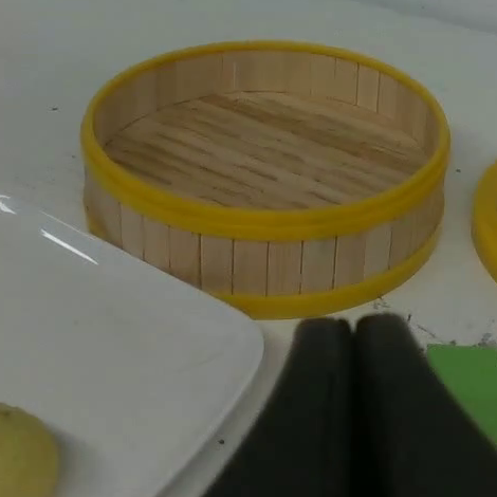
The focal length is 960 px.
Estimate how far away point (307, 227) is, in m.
0.488
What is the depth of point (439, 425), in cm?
8.8
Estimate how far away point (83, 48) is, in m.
0.808
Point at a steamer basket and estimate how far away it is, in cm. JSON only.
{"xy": [265, 144], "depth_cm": 62.6}
